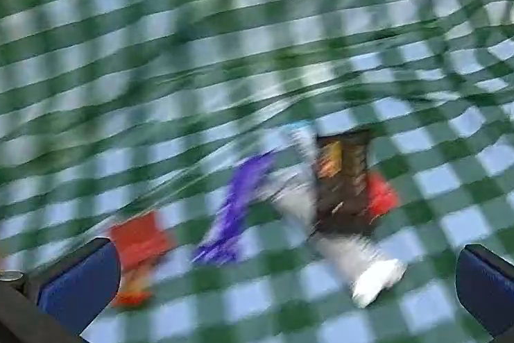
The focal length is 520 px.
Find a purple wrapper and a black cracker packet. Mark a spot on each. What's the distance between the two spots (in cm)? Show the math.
Purple wrapper: at (218, 248), depth ≈ 40.9 cm
Black cracker packet: at (341, 155), depth ≈ 44.7 cm
Offset in the image plane ≈ 12.7 cm
Depth offset = 44.7 − 40.9 = 3.8 cm
Straight-line distance = √(offset in the image plane² + depth offset²) = √(12.7² + 3.8²) = 13.3 cm
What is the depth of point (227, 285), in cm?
38.6
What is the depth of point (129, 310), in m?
0.380
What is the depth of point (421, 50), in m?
0.592
